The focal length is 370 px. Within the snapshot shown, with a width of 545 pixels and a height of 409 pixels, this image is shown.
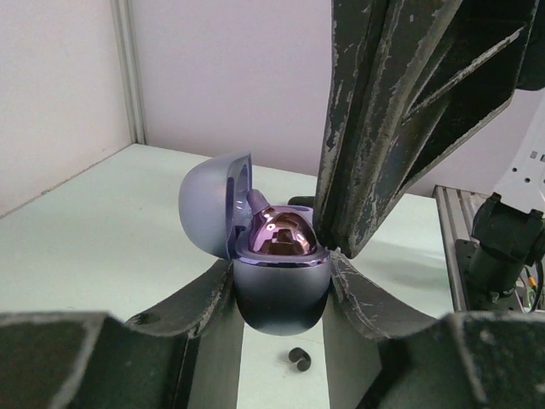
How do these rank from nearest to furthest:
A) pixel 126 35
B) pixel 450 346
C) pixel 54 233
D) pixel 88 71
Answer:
pixel 450 346 < pixel 54 233 < pixel 88 71 < pixel 126 35

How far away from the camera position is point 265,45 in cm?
75.0

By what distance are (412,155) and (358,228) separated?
0.03 metres

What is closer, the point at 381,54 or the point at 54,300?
the point at 381,54

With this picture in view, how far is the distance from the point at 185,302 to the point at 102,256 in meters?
0.52

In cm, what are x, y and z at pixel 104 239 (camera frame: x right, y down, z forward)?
(-25.8, 5.4, 57.6)

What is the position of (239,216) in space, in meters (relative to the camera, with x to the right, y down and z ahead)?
(-0.009, 0.003, 0.103)

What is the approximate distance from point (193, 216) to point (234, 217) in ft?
0.04

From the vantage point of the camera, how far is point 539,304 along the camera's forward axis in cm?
48.3

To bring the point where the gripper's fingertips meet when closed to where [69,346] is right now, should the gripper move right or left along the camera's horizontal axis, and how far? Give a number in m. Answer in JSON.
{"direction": "left", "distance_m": 0.024}

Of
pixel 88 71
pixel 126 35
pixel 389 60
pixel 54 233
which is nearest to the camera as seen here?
pixel 389 60

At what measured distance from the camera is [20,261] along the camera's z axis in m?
0.52

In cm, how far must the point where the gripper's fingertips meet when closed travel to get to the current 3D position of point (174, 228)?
48.7

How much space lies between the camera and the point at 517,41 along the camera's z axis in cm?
10.2

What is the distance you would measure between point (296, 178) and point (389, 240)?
255mm

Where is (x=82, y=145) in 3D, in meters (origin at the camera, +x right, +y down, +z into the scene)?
(-0.392, -0.122, 0.772)

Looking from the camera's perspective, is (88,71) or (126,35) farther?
(126,35)

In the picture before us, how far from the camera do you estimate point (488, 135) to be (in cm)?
70.5

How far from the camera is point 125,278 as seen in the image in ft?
1.65

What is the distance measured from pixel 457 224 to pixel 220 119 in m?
0.56

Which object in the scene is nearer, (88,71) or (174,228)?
(174,228)

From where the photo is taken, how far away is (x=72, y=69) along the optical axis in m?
0.72

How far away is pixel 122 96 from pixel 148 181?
0.25 m

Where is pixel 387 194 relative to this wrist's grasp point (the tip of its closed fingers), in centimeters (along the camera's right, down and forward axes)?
(2.6, -2.2, -5.0)

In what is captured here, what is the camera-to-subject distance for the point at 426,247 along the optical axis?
597 millimetres

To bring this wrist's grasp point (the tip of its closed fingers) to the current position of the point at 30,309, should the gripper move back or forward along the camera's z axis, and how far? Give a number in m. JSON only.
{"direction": "forward", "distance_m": 0.302}

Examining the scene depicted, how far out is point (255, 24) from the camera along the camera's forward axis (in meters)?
0.74
